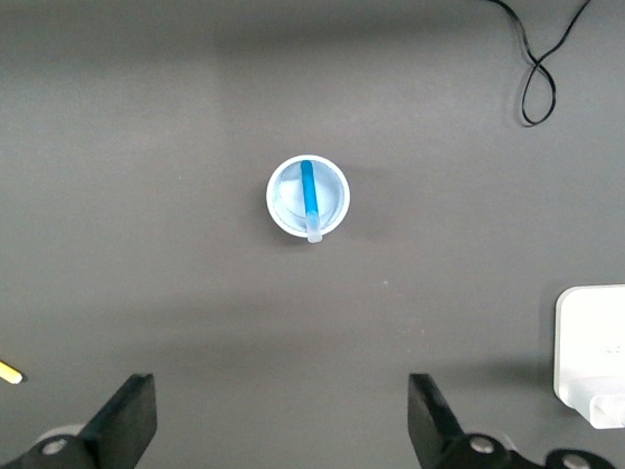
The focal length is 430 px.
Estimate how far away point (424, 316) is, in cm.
59.3
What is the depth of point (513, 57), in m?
0.534
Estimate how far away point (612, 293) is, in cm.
56.1
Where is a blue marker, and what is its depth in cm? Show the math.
Location: (306, 168)
Edge pixels: (305, 160), (315, 242)
Size in the image = √((315 − 305)² + (242 − 160)²) = 83 px
Real size ≈ 10.1 cm
Distance = focal length × real size ÷ size in the image = 430 × 10.1 ÷ 83 = 52.3 cm
